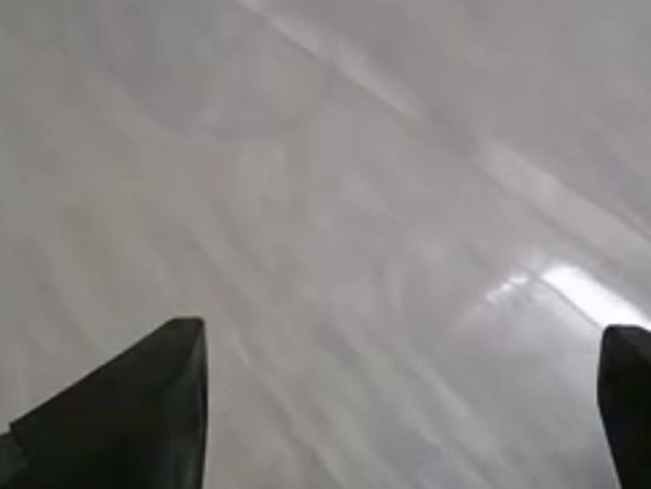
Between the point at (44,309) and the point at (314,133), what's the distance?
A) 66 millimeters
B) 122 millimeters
A
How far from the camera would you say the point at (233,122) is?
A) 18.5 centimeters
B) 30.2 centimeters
A
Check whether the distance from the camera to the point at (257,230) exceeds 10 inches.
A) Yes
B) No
B
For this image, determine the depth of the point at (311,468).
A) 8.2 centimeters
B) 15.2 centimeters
B
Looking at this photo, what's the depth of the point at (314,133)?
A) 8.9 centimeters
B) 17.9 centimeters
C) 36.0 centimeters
B
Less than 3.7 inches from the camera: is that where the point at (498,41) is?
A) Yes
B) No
B
